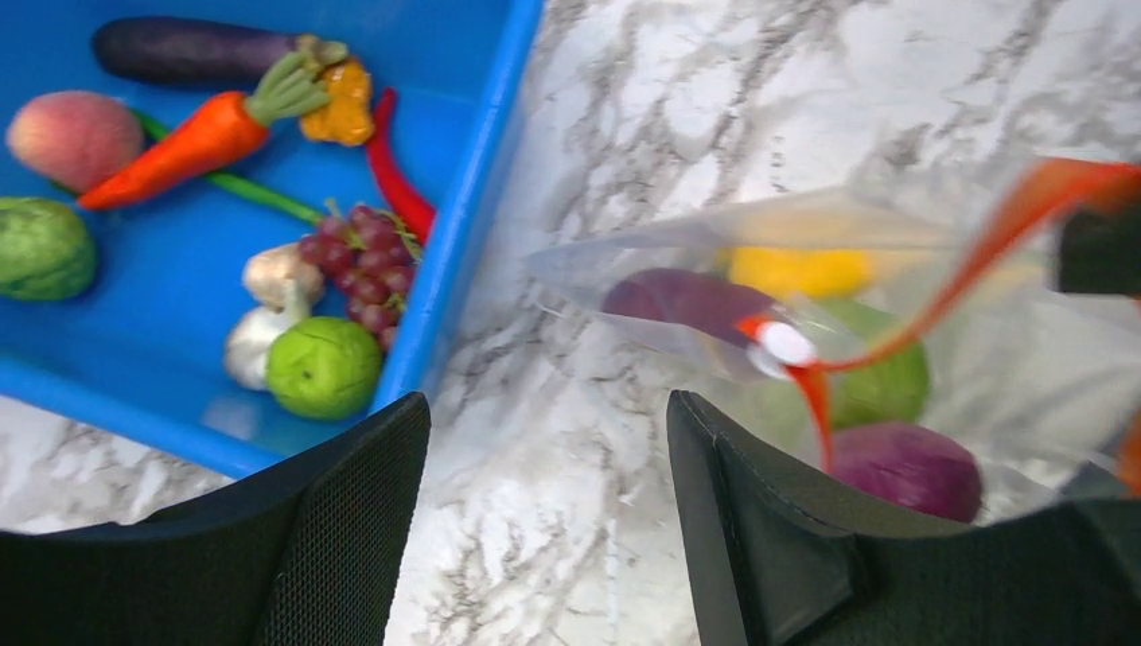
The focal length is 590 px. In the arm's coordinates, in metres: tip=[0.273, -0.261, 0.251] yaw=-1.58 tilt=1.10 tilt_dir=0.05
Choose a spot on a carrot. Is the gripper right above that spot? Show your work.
Carrot: at (224, 133)
Where the gripper would land: (603, 436)
Offset right in the picture ≈ -0.251 m
Offset up in the picture ≈ 0.203 m
Picture right, in the arm's axes = (cos(yaw), sin(yaw)) = (cos(-1.58), sin(-1.58)) = (-0.009, -1.000)
Picture up, in the arm's axes = (-sin(yaw), cos(yaw)) = (1.000, -0.009)
Move = offset right * picture right + offset up * picture up = -0.251 * (-0.009, -1.000) + 0.203 * (1.000, -0.009) = (0.205, 0.249) m
Target = tip + move = (0.273, -0.261) + (0.205, 0.249) = (0.478, -0.012) m
Length of the move = sqrt(0.205^2 + 0.249^2) = 0.323 m
Lined up (within 0.02 m)? 0.323 >= 0.02, so no
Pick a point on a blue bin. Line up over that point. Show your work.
Blue bin: at (108, 339)
Where the gripper would land: (603, 436)
Offset right in the picture ≈ -0.359 m
Offset up in the picture ≈ 0.072 m
Picture right, in the arm's axes = (cos(yaw), sin(yaw)) = (cos(-1.58), sin(-1.58)) = (-0.009, -1.000)
Picture up, in the arm's axes = (-sin(yaw), cos(yaw)) = (1.000, -0.009)
Move = offset right * picture right + offset up * picture up = -0.359 * (-0.009, -1.000) + 0.072 * (1.000, -0.009) = (0.075, 0.358) m
Target = tip + move = (0.273, -0.261) + (0.075, 0.358) = (0.348, 0.097) m
Length of the move = sqrt(0.075^2 + 0.358^2) = 0.366 m
Already lined up (within 0.02 m)? 0.366 >= 0.02, so no
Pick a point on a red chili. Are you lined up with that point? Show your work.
Red chili: at (409, 205)
Where the gripper would land: (603, 436)
Offset right in the picture ≈ -0.126 m
Offset up in the picture ≈ 0.154 m
Picture right, in the arm's axes = (cos(yaw), sin(yaw)) = (cos(-1.58), sin(-1.58)) = (-0.009, -1.000)
Picture up, in the arm's axes = (-sin(yaw), cos(yaw)) = (1.000, -0.009)
Move = offset right * picture right + offset up * picture up = -0.126 * (-0.009, -1.000) + 0.154 * (1.000, -0.009) = (0.155, 0.125) m
Target = tip + move = (0.273, -0.261) + (0.155, 0.125) = (0.428, -0.136) m
Length of the move = sqrt(0.155^2 + 0.125^2) = 0.199 m
Lined up (within 0.02 m)? 0.199 >= 0.02, so no
